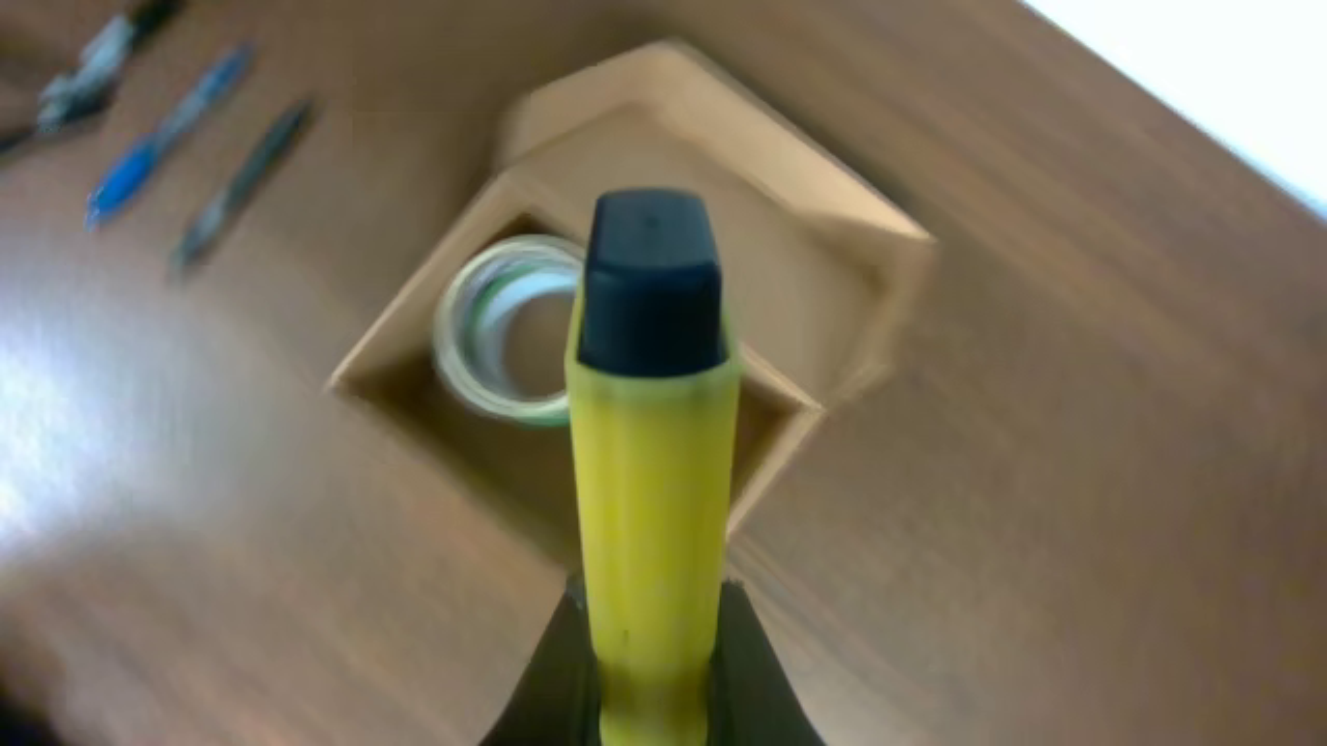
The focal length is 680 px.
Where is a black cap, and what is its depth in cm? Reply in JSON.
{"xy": [652, 293], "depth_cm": 5.5}
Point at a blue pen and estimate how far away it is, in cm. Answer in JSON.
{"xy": [135, 166], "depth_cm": 43.5}
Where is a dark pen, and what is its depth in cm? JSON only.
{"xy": [229, 204], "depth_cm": 43.2}
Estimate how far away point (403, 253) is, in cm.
42.7
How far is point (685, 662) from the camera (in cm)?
7.0
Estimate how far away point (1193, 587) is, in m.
0.401
